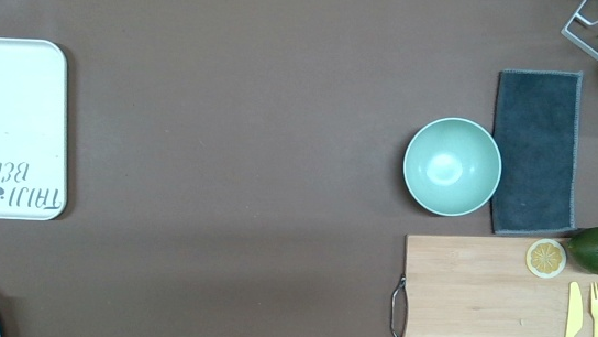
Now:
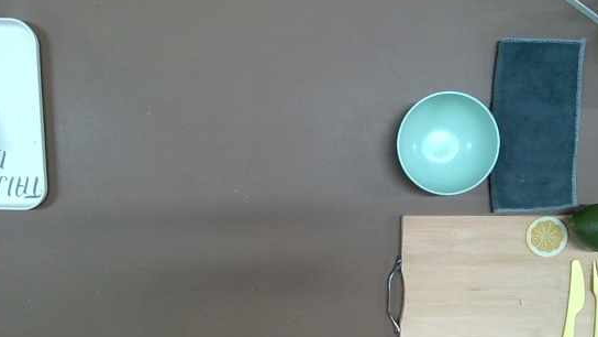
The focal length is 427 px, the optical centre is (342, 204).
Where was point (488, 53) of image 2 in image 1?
[491, 82]
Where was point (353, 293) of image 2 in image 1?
[358, 309]
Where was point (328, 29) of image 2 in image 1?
[340, 56]
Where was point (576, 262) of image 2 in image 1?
[574, 284]
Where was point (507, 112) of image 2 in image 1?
[508, 139]
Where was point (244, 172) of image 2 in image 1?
[256, 189]
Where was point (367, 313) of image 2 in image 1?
[371, 329]
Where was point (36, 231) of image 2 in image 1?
[53, 241]
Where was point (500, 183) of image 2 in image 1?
[501, 206]
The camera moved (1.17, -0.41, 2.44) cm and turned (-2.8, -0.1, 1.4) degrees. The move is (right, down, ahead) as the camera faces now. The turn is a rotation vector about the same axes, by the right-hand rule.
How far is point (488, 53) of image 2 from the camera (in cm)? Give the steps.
Same point in image 1: (491, 82)
Lens distortion: small
Without the rotation = (491, 82) rotated by (2.8, 0.1, -1.4) degrees = (491, 55)
Parallax in x = 491 - 488 = 3 px, too small to triangulate
Estimated depth ≈ 58.8 cm
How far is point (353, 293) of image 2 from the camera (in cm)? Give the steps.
Same point in image 1: (358, 309)
Lens distortion: small
Without the rotation = (358, 309) rotated by (2.8, 0.1, -1.4) degrees = (361, 287)
Parallax in x = 361 - 353 = 8 px, too small to triangulate
Estimated depth ≈ 62.5 cm
